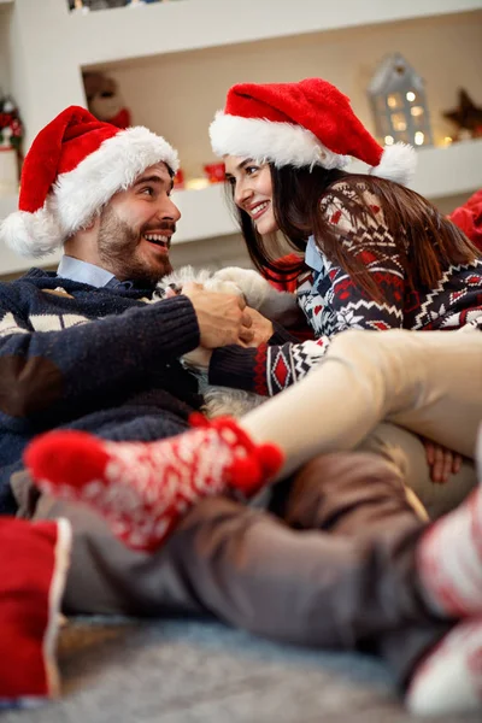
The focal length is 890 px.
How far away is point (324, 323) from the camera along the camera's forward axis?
1798 millimetres

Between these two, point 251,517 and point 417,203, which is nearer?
point 251,517

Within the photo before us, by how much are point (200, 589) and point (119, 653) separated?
12 centimetres

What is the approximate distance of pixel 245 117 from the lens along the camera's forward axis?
6.72 feet

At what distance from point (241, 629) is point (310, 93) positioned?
1378 millimetres

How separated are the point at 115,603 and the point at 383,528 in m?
0.35

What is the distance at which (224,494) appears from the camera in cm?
104

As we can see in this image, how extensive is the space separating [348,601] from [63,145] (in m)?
1.52

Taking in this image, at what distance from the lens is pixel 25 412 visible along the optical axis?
1.36 m

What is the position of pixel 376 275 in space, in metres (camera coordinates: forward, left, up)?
(1.67, -0.25, 0.16)

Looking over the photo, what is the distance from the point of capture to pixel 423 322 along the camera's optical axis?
68.3 inches

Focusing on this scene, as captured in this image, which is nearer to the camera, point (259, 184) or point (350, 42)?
point (259, 184)

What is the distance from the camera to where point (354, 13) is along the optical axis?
11.9ft

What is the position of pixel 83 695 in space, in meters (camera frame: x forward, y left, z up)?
(0.88, 0.16, -0.33)

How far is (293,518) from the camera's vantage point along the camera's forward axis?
3.67ft

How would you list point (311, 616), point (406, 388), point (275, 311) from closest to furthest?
point (311, 616) → point (406, 388) → point (275, 311)

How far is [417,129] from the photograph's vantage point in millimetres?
3916

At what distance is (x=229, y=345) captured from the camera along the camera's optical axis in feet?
5.28

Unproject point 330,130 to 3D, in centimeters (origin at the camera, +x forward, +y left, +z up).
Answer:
(198, -20, 51)

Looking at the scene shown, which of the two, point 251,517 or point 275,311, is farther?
point 275,311

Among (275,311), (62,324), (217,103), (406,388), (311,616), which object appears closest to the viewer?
(311,616)

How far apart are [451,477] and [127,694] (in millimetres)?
704

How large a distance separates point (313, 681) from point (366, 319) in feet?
2.86
